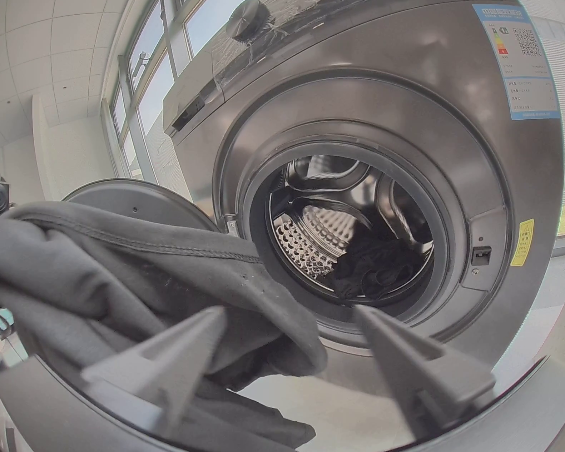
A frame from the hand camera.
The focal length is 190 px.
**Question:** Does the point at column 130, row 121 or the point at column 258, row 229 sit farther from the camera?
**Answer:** the point at column 130, row 121

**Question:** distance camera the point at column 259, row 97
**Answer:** around 192 mm

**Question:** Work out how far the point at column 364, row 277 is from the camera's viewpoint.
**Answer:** around 335 mm

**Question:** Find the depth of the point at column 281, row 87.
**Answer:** around 173 mm

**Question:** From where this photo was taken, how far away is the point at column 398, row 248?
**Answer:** around 399 mm

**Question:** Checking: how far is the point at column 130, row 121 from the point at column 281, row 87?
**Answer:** around 2760 mm

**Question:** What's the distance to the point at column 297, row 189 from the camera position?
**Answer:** around 572 mm

